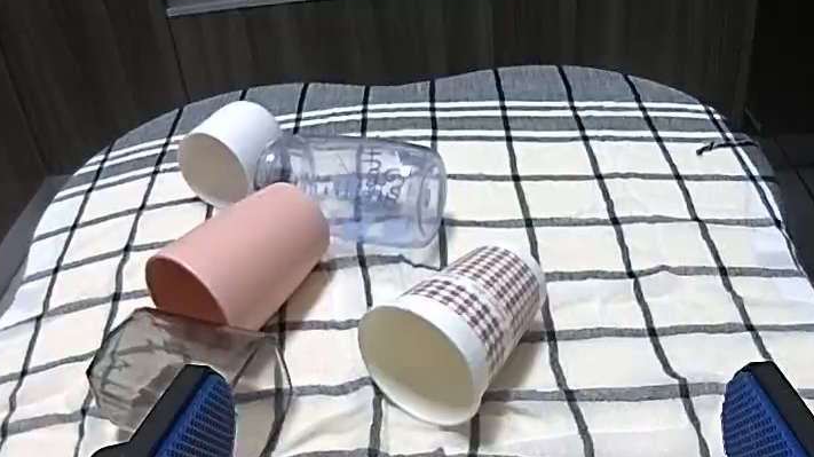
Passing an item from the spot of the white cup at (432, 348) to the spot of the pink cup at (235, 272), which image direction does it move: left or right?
left

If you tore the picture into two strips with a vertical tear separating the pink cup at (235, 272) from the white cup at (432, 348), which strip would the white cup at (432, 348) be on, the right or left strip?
right

